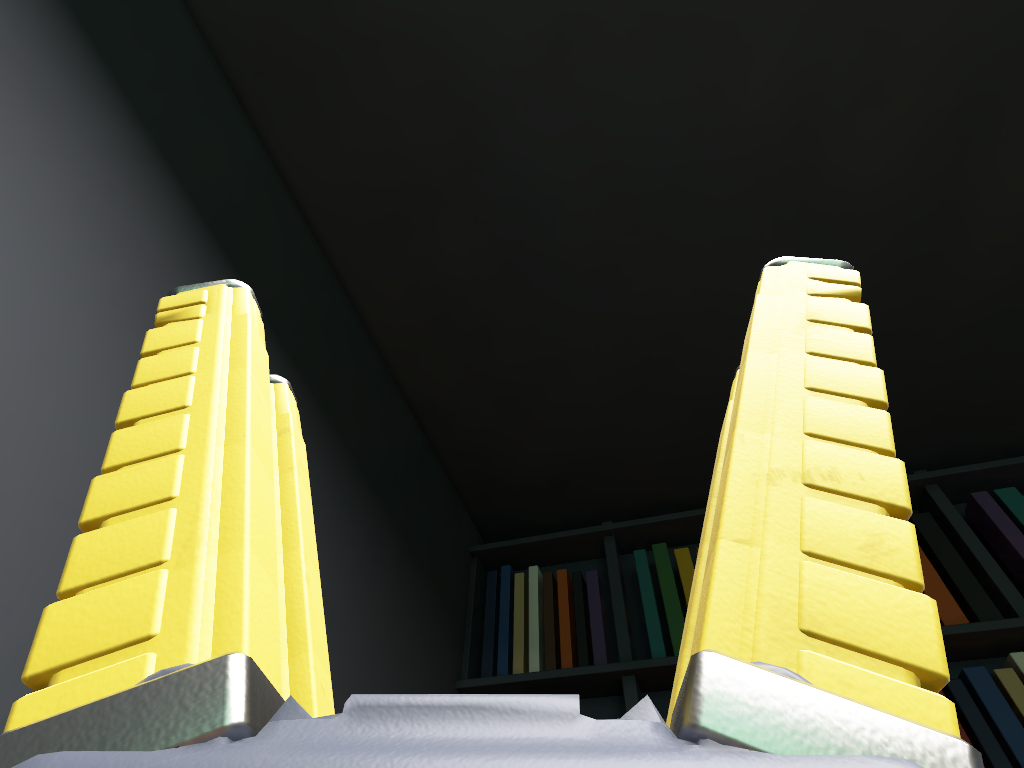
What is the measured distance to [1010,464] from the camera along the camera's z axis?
82.69 inches

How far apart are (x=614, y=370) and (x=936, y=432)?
1393 millimetres

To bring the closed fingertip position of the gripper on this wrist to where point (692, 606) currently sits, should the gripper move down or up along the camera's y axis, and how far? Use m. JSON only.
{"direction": "down", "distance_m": 0.051}

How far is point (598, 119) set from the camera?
152.9 cm

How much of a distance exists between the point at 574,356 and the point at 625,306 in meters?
0.272

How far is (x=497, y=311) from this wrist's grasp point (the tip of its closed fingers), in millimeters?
1800

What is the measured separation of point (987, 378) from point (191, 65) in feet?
9.215

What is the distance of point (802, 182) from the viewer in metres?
1.626

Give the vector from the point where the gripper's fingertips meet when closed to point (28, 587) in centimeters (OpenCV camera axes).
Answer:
(-67.9, 29.9, 62.0)

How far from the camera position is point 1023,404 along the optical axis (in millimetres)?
2143

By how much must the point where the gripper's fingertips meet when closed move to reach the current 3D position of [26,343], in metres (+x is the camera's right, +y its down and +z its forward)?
(-0.743, -0.050, 0.688)

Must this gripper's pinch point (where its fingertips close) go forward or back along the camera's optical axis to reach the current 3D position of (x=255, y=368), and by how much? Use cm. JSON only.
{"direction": "back", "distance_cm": 3.6}

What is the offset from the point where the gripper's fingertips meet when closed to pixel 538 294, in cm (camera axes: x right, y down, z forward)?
(9.3, -29.8, 173.6)

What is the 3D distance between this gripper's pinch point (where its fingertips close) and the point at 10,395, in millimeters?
981

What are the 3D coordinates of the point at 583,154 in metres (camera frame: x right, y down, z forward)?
(0.209, -0.670, 1.589)

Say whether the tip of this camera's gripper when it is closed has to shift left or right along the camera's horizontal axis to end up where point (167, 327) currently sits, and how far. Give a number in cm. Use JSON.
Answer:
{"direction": "left", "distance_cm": 7.2}

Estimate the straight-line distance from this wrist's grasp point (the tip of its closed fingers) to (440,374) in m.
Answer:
1.986

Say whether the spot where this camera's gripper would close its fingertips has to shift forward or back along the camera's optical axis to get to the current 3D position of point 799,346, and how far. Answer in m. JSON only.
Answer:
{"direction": "back", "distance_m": 0.047}

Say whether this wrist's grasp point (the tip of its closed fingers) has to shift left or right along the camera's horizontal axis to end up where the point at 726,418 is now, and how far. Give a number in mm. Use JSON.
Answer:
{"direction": "right", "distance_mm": 53}

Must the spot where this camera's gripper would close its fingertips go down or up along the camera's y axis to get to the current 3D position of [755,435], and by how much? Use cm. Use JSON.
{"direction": "down", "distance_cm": 2.0}
